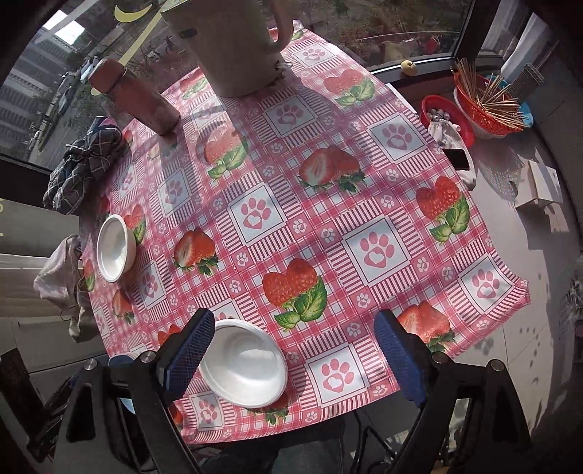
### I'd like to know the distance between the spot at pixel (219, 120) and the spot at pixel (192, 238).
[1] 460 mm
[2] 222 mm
2

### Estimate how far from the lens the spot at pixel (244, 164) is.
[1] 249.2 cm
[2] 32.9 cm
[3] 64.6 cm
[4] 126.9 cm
2

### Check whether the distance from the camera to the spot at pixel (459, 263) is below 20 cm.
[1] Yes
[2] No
2

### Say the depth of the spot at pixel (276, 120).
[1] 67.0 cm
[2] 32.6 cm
2

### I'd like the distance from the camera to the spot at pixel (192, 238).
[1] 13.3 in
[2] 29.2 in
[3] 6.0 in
1

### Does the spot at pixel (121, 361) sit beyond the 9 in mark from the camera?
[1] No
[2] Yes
2

